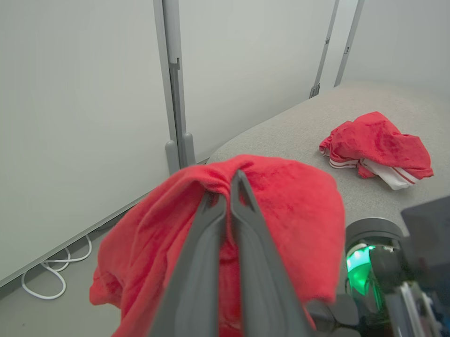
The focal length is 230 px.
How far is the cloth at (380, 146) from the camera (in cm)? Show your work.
Real size ≈ 11.4 cm
Edge pixels: (370, 176), (390, 122)
Size in the image = √((390 − 370)² + (176 − 122)²) = 58 px
Depth = focal length × real size / size in the image = 230 × 11.4 / 58 = 45.2 cm
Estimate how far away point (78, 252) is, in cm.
69.9
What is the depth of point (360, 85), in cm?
100.8
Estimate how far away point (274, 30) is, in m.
0.97
